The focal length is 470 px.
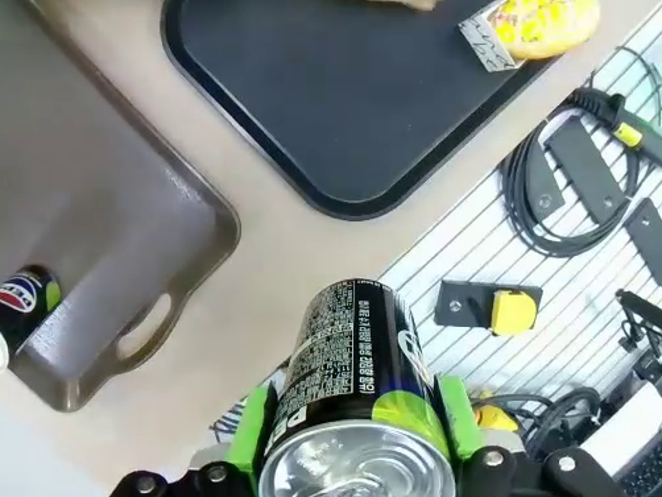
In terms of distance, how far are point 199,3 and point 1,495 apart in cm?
61.5

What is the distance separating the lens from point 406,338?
0.483ft

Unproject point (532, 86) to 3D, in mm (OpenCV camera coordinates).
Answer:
(167, -139, 361)

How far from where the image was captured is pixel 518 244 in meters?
0.430

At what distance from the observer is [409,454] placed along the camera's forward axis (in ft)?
0.336

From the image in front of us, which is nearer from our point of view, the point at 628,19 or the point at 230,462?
the point at 230,462

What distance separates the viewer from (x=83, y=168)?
0.341 meters

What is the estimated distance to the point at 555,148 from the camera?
1.287 ft

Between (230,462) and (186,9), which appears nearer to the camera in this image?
(230,462)

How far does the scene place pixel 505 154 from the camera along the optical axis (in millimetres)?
380

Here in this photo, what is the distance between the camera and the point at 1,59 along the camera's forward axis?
0.985 feet

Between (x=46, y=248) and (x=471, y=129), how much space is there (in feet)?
1.210

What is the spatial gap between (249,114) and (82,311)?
0.225m

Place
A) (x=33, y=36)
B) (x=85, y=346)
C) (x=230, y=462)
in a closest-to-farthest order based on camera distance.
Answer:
(x=230, y=462), (x=33, y=36), (x=85, y=346)

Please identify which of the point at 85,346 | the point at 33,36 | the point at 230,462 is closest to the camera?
the point at 230,462

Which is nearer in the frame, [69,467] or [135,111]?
[135,111]

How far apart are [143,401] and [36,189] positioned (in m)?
0.221

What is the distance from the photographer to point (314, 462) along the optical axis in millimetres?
105

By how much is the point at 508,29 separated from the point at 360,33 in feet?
0.357

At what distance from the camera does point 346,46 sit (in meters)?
0.337

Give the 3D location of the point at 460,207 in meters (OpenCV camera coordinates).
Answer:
(0.113, -0.036, 0.403)

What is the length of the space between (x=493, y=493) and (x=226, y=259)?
32.2 cm

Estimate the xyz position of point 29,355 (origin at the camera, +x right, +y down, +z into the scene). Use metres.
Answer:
(-0.295, 0.098, 0.392)
